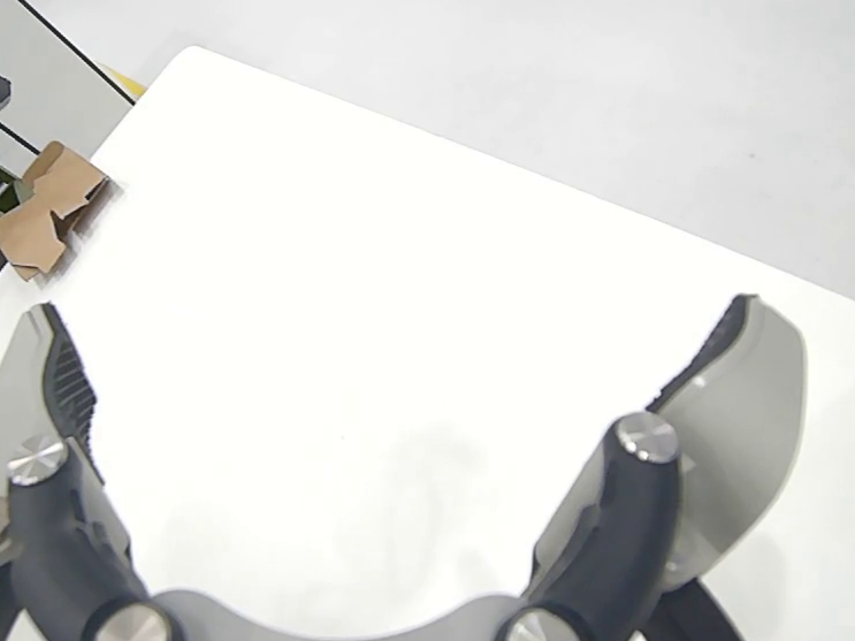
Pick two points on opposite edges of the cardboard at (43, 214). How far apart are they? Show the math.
Actual span ≈ 15.1 cm
Opposite edges: (12, 265), (79, 156)
Apparent span = sqrt((79 - 12)^2 + (265 - 156)^2) = 128 px
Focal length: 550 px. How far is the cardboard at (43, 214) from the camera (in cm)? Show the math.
Distance from the camera = focal length * actual span / apparent span = 550 * 15.1 / 128 = 64.9 cm
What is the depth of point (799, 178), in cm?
84.8
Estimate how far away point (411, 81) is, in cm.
145.3
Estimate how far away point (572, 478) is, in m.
0.265
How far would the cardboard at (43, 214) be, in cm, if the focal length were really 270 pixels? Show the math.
Distance from the camera = focal length * actual span / apparent span = 270 * 15.1 / 128 = 31.9 cm
